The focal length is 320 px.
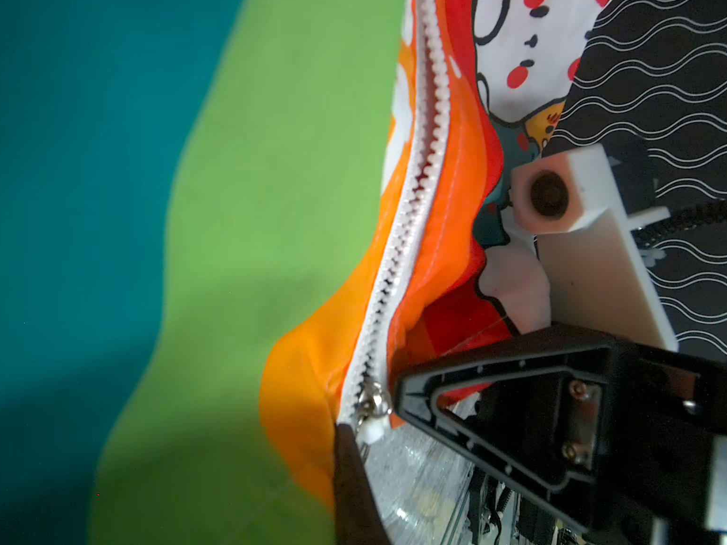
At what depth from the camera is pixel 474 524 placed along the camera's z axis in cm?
33.4

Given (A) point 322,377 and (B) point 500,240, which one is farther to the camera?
(B) point 500,240

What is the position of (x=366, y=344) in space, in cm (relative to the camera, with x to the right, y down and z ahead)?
(0.0, 2.2, 10.9)

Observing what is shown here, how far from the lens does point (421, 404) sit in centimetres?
12.3

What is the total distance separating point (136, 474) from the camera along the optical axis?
59 mm

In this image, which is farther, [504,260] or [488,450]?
[504,260]

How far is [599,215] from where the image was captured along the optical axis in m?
0.14

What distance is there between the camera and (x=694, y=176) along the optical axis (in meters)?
0.48

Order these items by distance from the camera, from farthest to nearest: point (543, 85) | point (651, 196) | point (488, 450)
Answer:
1. point (543, 85)
2. point (651, 196)
3. point (488, 450)

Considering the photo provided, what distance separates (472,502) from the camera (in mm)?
324

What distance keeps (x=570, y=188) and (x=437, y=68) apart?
0.258 ft

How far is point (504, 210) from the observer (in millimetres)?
182

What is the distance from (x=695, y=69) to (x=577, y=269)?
533 mm

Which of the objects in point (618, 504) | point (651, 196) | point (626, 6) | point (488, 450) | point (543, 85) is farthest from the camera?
point (626, 6)

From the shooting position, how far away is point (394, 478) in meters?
0.16

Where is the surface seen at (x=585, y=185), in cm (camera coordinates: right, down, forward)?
(8.8, -3.3, 13.5)

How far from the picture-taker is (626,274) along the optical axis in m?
0.14

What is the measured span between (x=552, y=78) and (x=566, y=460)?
164 mm

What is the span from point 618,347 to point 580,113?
0.56 m

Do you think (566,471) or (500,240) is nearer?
(566,471)

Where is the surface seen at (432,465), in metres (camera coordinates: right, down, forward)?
(0.042, 0.114, 0.214)

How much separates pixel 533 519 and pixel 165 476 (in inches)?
3.11

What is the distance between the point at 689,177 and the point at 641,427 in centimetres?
54.0
